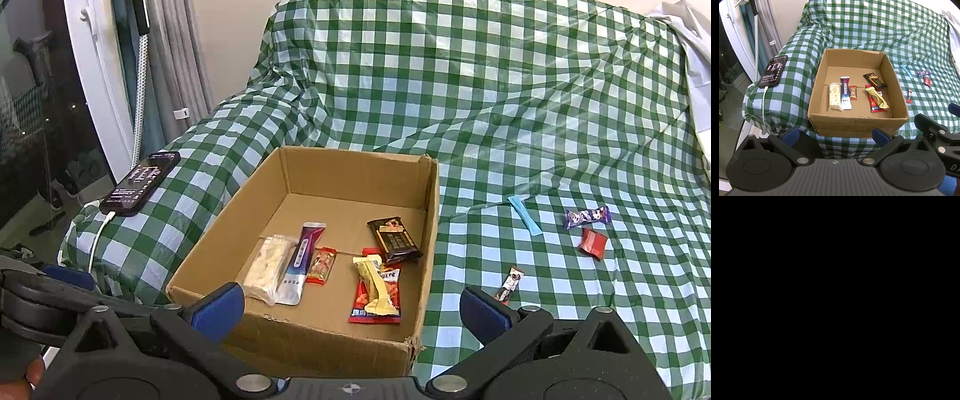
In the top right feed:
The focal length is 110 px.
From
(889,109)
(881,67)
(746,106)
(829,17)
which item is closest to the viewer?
(746,106)

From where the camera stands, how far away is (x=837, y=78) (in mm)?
476

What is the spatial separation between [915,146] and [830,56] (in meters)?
0.487

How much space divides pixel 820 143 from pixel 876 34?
2.285 ft

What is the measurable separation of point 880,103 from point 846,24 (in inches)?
21.64

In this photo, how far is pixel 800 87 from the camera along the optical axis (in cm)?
33.5

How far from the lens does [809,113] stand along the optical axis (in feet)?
0.897

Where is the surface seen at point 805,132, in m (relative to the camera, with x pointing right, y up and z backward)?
(-0.106, -0.109, -0.368)

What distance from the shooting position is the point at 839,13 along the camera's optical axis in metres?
0.544

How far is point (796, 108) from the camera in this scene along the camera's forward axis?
0.304 m

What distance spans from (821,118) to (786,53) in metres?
0.309

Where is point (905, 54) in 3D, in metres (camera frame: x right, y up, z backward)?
(0.446, 0.302, -0.579)

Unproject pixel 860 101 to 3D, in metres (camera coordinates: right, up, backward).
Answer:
(0.089, -0.003, -0.406)

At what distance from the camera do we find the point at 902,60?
1.893 ft

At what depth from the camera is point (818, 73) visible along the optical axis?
364 mm

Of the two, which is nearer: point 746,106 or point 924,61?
point 746,106

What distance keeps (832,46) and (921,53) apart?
616mm

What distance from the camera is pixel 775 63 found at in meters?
0.338

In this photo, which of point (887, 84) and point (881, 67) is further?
point (881, 67)

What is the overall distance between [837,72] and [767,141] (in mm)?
455

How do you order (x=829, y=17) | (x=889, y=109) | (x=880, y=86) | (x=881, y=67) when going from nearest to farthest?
(x=889, y=109) → (x=880, y=86) → (x=881, y=67) → (x=829, y=17)

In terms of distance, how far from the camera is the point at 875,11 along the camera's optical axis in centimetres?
50.9

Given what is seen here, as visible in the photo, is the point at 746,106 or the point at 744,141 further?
the point at 746,106
